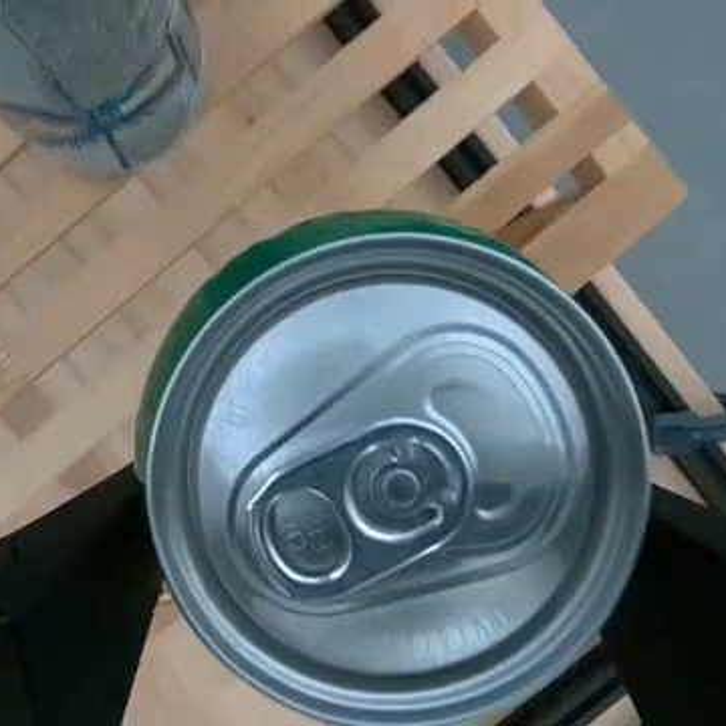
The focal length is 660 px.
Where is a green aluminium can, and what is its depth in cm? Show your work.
Pixel: (394, 446)
Edge pixels: (138, 467), (646, 467)
Apparent size = 646 - 138 = 508 px
Real size ~ 6.3 cm
Distance = focal length * real size / apparent size = 660 * 6.3 / 508 = 8.2 cm
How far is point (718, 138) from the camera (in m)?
1.134
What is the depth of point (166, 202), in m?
0.192
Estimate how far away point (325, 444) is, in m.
0.082
